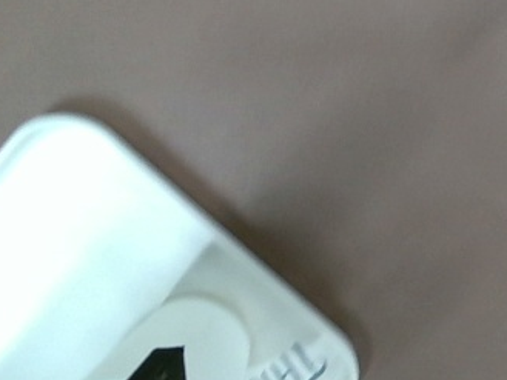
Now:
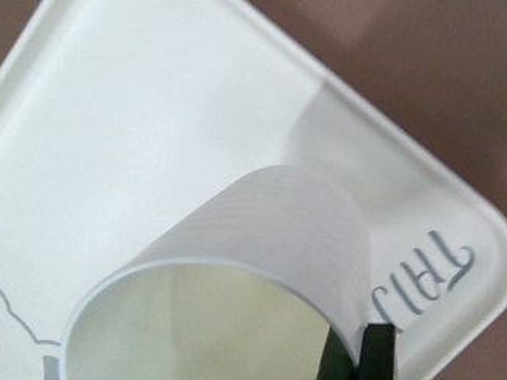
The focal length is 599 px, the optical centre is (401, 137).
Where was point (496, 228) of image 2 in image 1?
[342, 344]
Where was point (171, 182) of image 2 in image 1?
[91, 293]
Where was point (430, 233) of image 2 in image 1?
[294, 344]
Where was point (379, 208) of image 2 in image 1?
[255, 324]
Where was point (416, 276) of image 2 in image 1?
[282, 375]
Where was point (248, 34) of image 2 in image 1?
[156, 194]
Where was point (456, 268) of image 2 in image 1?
[313, 370]
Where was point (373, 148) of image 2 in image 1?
[251, 282]
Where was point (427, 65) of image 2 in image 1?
[296, 224]
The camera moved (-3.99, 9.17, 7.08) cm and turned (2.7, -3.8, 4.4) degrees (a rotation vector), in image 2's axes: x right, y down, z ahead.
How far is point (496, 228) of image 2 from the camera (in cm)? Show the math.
Match in image 1: (342, 344)
Lens distortion: small
With the camera's turn undone = (342, 344) rotated by (-2.7, 3.8, -4.4) degrees = (399, 378)
Parallax in y = 378 − 228 = 150 px
Pixels from centre = 378 − 137 = 241 px
Depth = (focal length × move down − pixels from centre × move ahead) / parallax = (599 × 9.17 − 241 × 7.08) / 150 = (5492.83 − 1706.28) / 150 = 3786.55 / 150 = 25.2 cm
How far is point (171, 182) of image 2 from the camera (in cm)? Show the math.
Match in image 1: (91, 293)
Lens distortion: small
With the camera's turn undone = (91, 293) rotated by (-2.7, 3.8, -4.4) degrees = (149, 340)
Parallax in y = 340 − 182 = 158 px
Pixels from centre = 340 − 137 = 203 px
Depth = (focal length × move down − pixels from centre × move ahead) / parallax = (599 × 9.17 − 203 × 7.08) / 158 = (5492.83 − 1437.24) / 158 = 4055.59 / 158 = 25.7 cm
